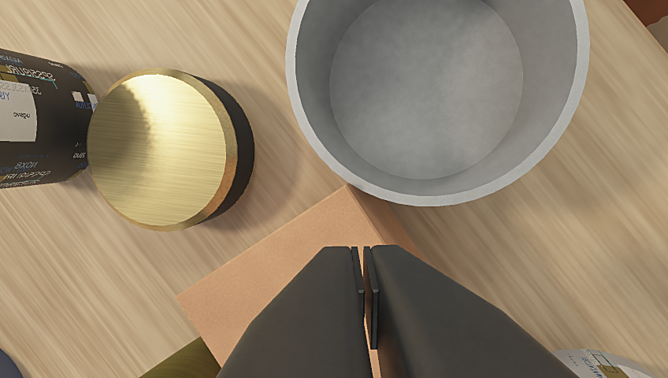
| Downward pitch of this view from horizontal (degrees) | 79 deg |
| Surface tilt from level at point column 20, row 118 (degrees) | 90 deg |
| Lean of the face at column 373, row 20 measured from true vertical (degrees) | 90 deg |
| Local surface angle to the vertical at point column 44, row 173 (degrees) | 0 deg |
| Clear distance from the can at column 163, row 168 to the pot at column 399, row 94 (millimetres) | 42mm |
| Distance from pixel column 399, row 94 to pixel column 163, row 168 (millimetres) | 128mm |
